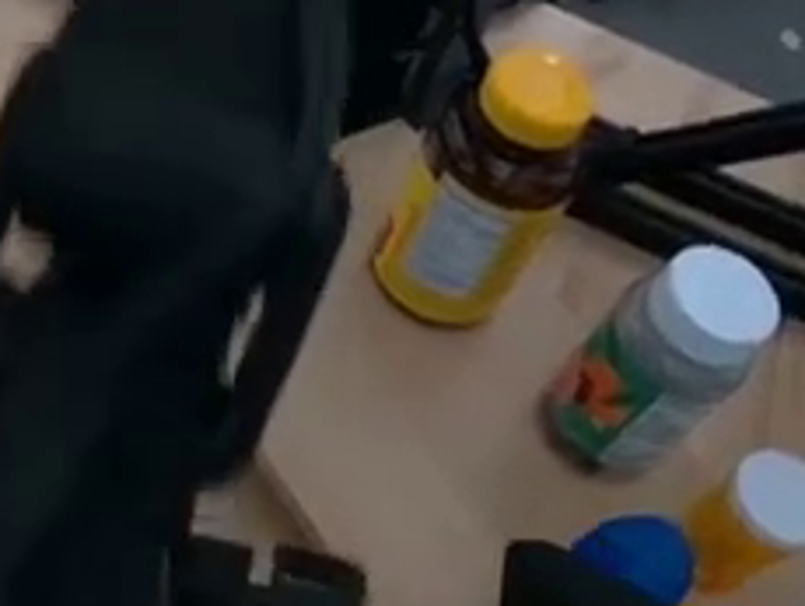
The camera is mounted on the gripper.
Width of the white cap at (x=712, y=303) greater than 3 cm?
Yes
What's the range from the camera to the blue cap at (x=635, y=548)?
Estimated at 41.6 cm.
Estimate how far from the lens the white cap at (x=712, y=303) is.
The camera is 46.0 cm from the white cap at (x=712, y=303).
